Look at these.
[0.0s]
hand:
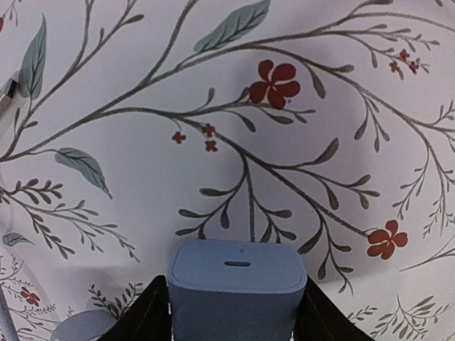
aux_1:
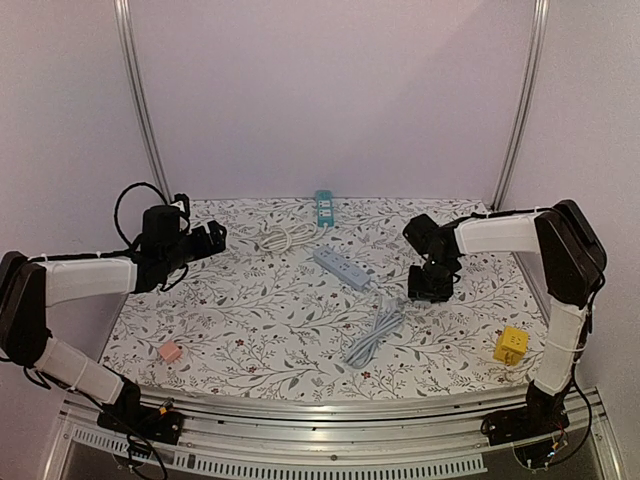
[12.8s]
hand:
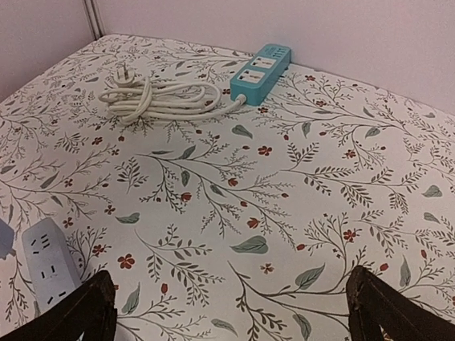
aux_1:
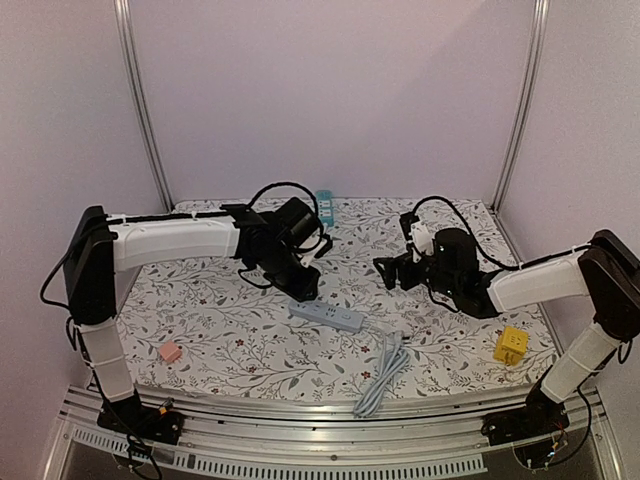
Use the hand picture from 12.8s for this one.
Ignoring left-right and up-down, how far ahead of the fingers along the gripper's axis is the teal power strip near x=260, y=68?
~37 centimeters

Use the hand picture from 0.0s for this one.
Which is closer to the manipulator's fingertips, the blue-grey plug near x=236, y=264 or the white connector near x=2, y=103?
the blue-grey plug

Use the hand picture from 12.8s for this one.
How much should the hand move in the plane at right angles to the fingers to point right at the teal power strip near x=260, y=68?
5 centimeters to the right, 2 centimeters up

